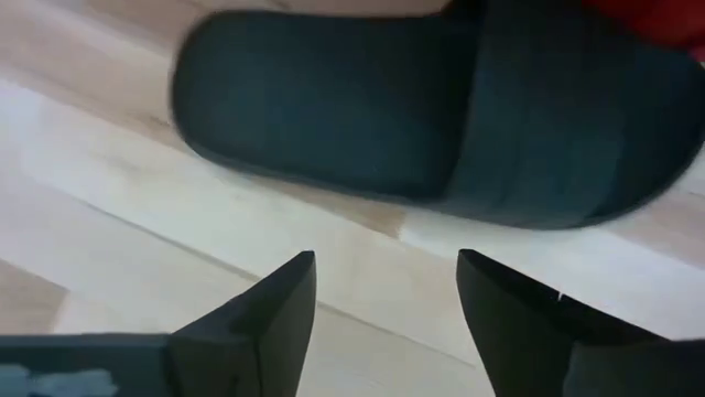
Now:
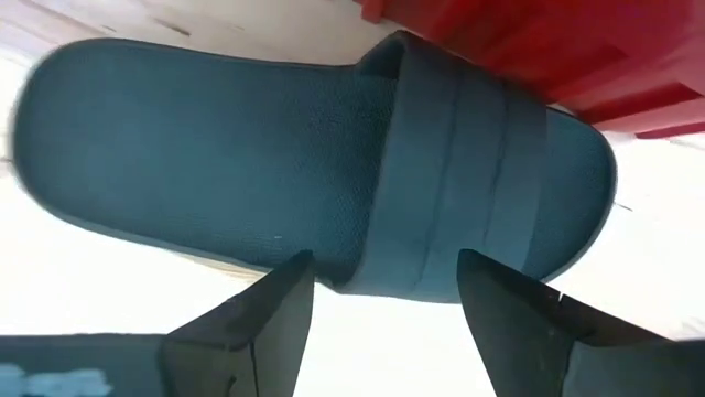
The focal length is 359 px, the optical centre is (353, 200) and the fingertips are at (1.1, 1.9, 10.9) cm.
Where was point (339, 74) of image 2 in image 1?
[428, 23]
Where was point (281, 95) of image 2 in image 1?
[379, 46]
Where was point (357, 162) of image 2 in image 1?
[446, 101]
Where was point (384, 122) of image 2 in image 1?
[469, 65]
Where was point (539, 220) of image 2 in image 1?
[626, 148]
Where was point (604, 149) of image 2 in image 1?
[701, 81]
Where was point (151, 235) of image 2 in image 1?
[277, 170]
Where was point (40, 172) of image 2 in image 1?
[193, 121]
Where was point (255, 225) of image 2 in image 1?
[361, 160]
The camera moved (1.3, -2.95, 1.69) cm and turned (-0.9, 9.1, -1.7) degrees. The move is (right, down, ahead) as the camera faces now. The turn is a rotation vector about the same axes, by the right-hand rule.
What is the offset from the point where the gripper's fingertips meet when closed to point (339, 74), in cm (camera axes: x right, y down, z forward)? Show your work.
Match in image 1: (428, 23)
Lens distortion: small
With the camera's turn undone = (428, 23) rotated by (0.9, -9.1, 1.7) degrees = (375, 21)
Disparity in y = 21 - 74 = -53 px
Pixels from centre = 21 - 200 = -179 px
Depth = (focal length * move down - pixels from centre * move ahead) / disparity = (359 * (-2.95) - (-179) * 1.69) / (-53) = (-1059.05 - (-302.51)) / (-53) = -756.54 / (-53) = 14.3 cm
Right of the camera = (x - centre x) * depth / focal length = (339 - 353) * 14.3 / 359 = -0.6 cm
Down from the camera = (y - centre y) * depth / focal length = (74 - 200) * 14.3 / 359 = -5.0 cm
From the fingertips = (right, down, depth) - fingertips = (-0.6, -5.0, 14.3) - (1.1, 1.9, 10.9) = (-1.7, -6.9, 3.4) cm
Is that point where the fingertips would close? no
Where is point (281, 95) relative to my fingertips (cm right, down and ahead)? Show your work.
Match in image 1: (379, 46)
Lens distortion: small
With the camera's turn undone = (379, 46) rotated by (0.9, -9.1, 1.7) degrees = (327, 39)
Disparity in y = 39 - 95 = -56 px
Pixels from centre = 39 - 200 = -161 px
Depth = (focal length * move down - pixels from centre * move ahead) / disparity = (359 * (-2.95) - (-161) * 1.69) / (-56) = (-1059.05 - (-272.09)) / (-56) = -786.96 / (-56) = 14.1 cm
Right of the camera = (x - centre x) * depth / focal length = (281 - 353) * 14.1 / 359 = -2.8 cm
Down from the camera = (y - centre y) * depth / focal length = (95 - 200) * 14.1 / 359 = -4.1 cm
From the fingertips = (right, down, depth) - fingertips = (-2.8, -4.1, 14.1) - (1.1, 1.9, 10.9) = (-3.9, -6.0, 3.2) cm
Is that point where the fingertips would close? no
